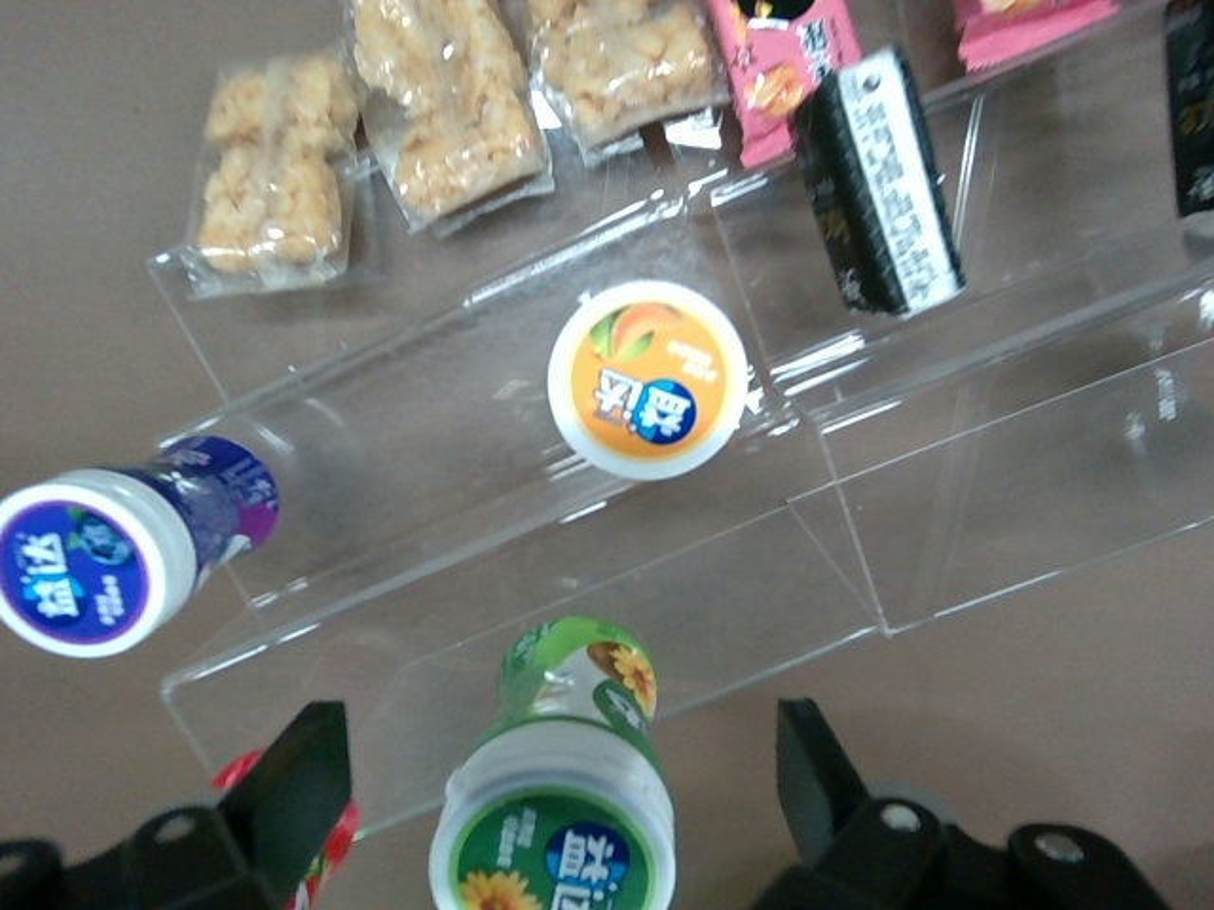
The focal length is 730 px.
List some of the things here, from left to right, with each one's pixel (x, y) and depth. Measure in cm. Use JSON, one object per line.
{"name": "pink snack packet", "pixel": [776, 54], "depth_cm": 27.4}
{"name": "black snack packet", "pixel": [864, 146], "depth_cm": 21.1}

